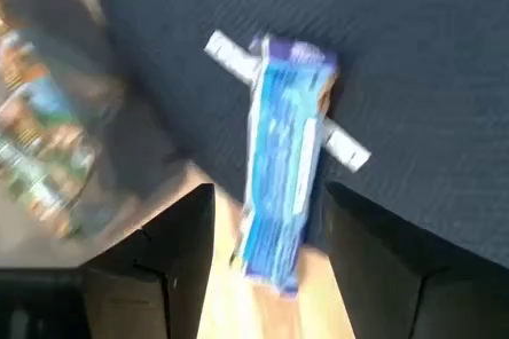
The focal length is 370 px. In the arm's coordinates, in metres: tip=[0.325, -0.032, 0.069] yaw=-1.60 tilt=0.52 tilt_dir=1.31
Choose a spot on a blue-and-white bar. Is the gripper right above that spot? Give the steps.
Blue-and-white bar: at (284, 150)
Spot straight below the gripper: (337, 143)
Offset right in the image ≈ -0.019 m
Offset up in the image ≈ -0.002 m
Image right, in the arm's axes = (cos(yaw), sin(yaw)) = (cos(-1.60), sin(-1.60)) = (-0.029, -1.000)
Image up, in the arm's axes = (-sin(yaw), cos(yaw)) = (1.000, -0.029)
Move = offset right * image right + offset up * image up = -0.019 * (-0.029, -1.000) + (-0.002) * (1.000, -0.029) = (-0.001, 0.019) m
New position = tip + move = (0.325, -0.032) + (-0.001, 0.019) = (0.324, -0.013) m
Length of the move = sqrt((-0.001)^2 + 0.019^2) = 0.019 m
Lined up (within 0.02 m)? 0.019 < 0.02, so yes
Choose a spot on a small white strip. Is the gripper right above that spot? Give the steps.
Small white strip: at (232, 54)
Spot straight below the gripper: (337, 143)
Offset right in the image ≈ -0.055 m
Offset up in the image ≈ 0.041 m
Image right, in the arm's axes = (cos(yaw), sin(yaw)) = (cos(-1.60), sin(-1.60)) = (-0.029, -1.000)
Image up, in the arm's axes = (-sin(yaw), cos(yaw)) = (1.000, -0.029)
Move = offset right * image right + offset up * image up = -0.055 * (-0.029, -1.000) + 0.041 * (1.000, -0.029) = (0.043, 0.054) m
New position = tip + move = (0.325, -0.032) + (0.043, 0.054) = (0.368, 0.022) m
Length of the move = sqrt(0.043^2 + 0.054^2) = 0.069 m
Lined up (within 0.02 m)? 0.069 >= 0.02, so no
